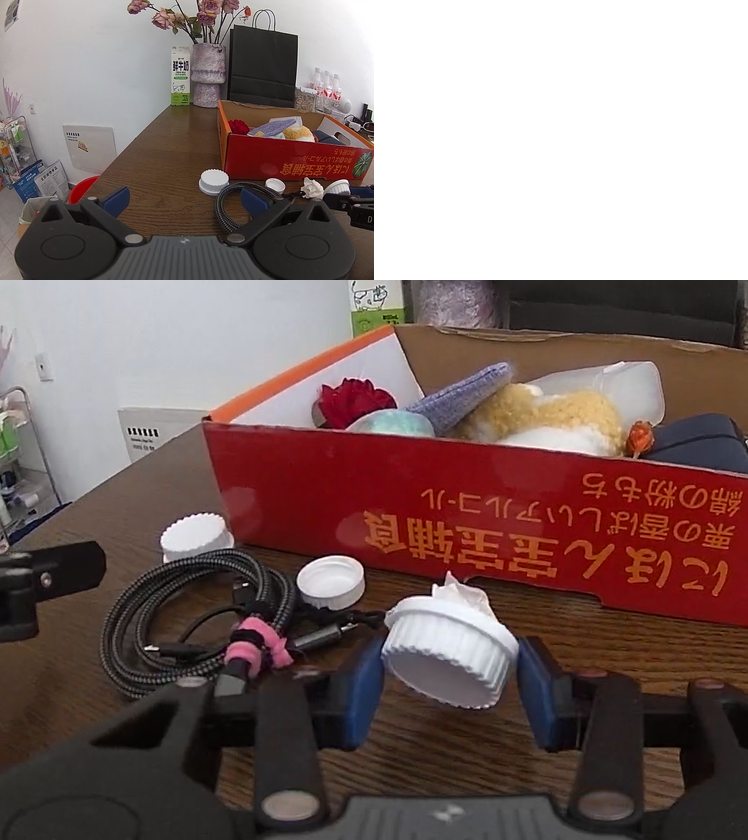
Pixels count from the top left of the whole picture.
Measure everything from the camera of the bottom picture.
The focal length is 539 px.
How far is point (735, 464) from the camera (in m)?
0.218
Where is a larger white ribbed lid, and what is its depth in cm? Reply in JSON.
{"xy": [197, 539], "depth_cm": 25.5}
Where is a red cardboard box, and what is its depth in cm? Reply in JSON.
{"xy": [595, 549], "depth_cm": 20.4}
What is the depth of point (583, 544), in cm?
20.4
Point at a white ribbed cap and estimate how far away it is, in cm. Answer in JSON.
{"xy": [450, 654], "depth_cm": 12.6}
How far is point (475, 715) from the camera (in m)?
0.178
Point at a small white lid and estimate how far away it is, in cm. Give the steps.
Position in the image: (332, 582)
Edge pixels: (295, 584), (365, 584)
Size in the image = 365 − 295 = 70 px
True size ≈ 3.2 cm
Depth = focal length × true size / size in the image = 539 × 3.2 / 70 = 24.6 cm
